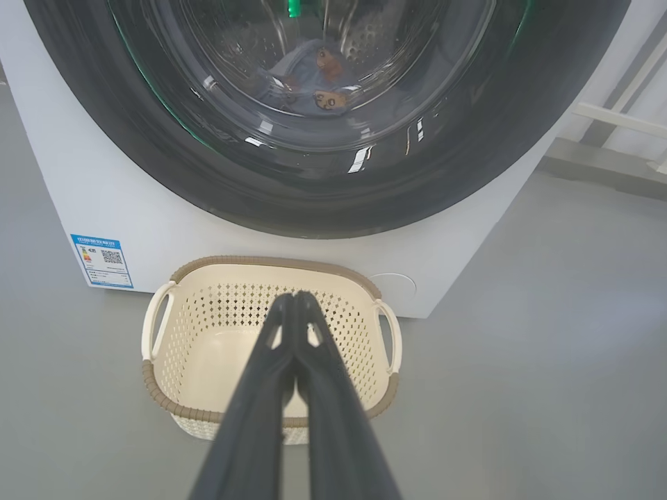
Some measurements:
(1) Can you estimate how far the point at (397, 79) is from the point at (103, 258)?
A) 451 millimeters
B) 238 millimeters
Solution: A)
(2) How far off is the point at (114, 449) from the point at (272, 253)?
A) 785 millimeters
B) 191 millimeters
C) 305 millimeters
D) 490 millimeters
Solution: C)
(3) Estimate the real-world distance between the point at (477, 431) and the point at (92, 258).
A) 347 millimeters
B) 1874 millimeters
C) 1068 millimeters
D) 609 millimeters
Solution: D)
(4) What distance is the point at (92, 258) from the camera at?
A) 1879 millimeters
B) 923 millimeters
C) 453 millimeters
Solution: C)
